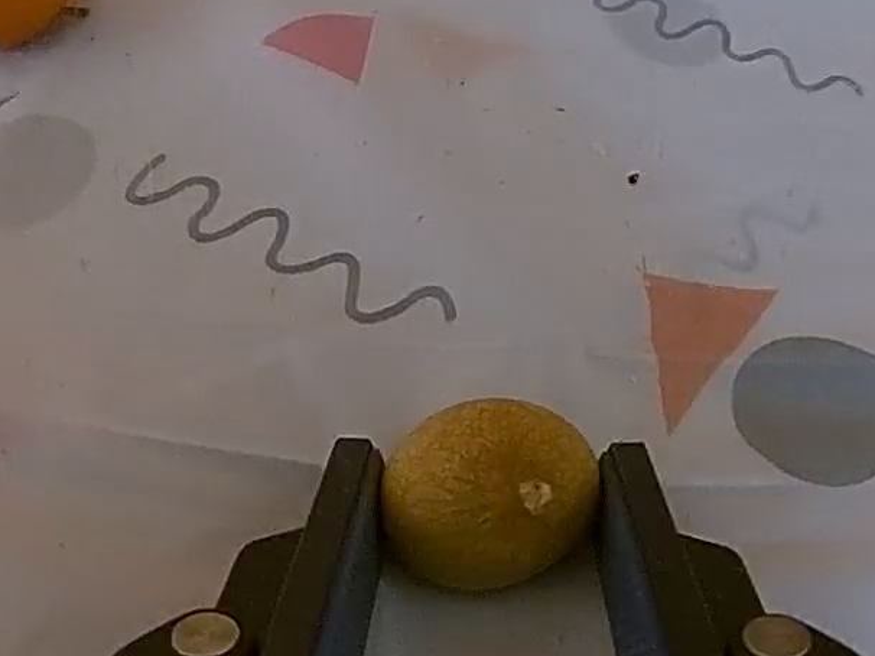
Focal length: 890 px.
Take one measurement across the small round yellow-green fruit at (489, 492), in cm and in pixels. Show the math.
Real size: about 2.5 cm
Opposite edges: (459, 403), (519, 581)
Apparent size = sqrt((519 - 459)^2 + (581 - 403)^2) = 188 px
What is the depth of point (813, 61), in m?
0.20
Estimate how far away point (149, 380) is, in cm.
13.1
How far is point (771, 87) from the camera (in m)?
0.19
